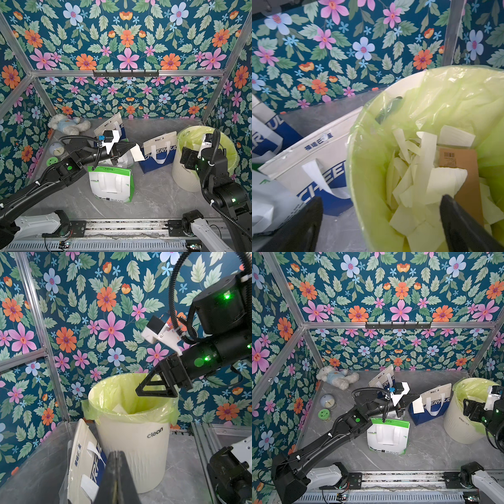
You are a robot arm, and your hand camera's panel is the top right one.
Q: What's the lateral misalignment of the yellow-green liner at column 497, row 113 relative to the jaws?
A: Right 17.7 centimeters
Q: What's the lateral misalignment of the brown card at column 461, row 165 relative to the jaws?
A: Right 17.1 centimeters
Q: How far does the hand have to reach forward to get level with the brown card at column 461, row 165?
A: Approx. 16.4 centimeters
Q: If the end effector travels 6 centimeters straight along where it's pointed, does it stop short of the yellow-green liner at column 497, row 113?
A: Yes
